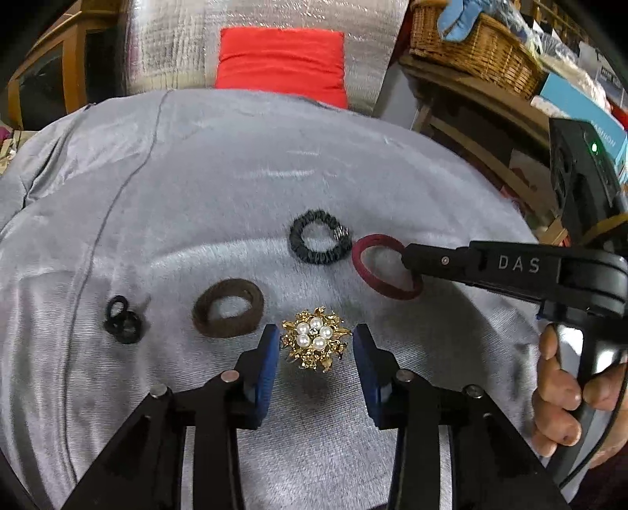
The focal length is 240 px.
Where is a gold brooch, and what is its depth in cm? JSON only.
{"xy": [313, 337], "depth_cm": 12.2}
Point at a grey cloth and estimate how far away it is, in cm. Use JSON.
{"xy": [153, 197], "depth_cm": 21.8}
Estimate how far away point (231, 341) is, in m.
0.141
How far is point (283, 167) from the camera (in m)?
0.278
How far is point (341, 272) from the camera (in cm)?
18.5
